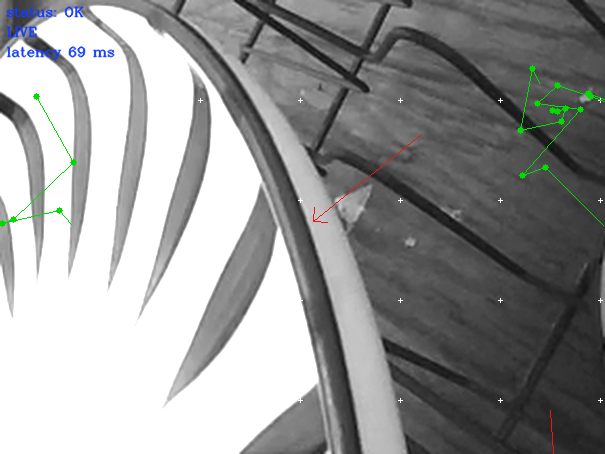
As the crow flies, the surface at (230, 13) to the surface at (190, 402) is 275mm.
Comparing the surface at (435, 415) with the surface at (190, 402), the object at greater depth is the surface at (435, 415).
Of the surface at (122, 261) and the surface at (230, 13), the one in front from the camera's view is the surface at (122, 261).
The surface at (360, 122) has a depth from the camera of 296mm.
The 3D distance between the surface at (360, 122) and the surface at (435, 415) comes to 110mm.
